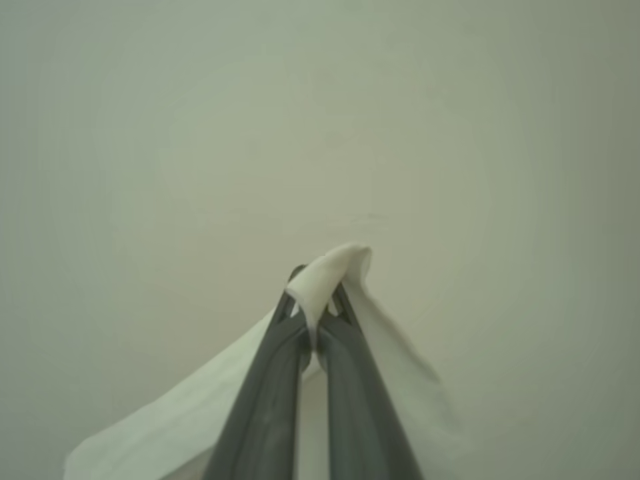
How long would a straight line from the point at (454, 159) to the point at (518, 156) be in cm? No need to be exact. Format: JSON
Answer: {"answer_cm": 7}
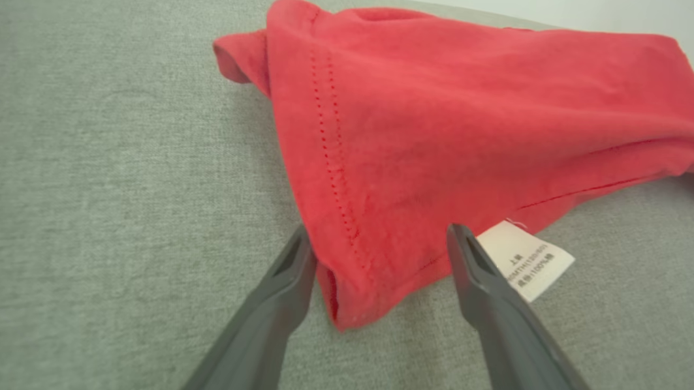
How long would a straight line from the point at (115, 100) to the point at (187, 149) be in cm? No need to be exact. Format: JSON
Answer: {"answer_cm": 5}
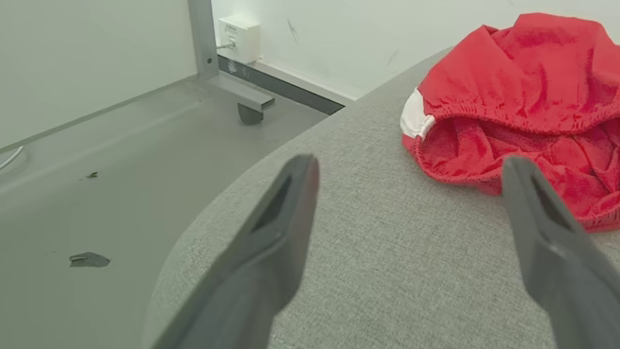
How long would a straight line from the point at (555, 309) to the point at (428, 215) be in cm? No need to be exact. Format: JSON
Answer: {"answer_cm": 21}
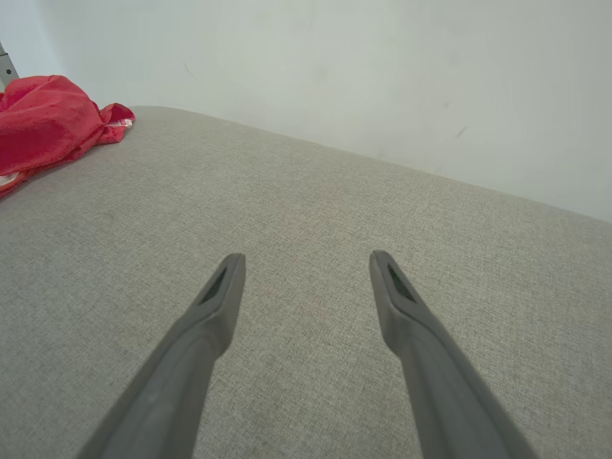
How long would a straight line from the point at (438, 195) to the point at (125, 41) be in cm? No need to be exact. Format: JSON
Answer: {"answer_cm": 81}
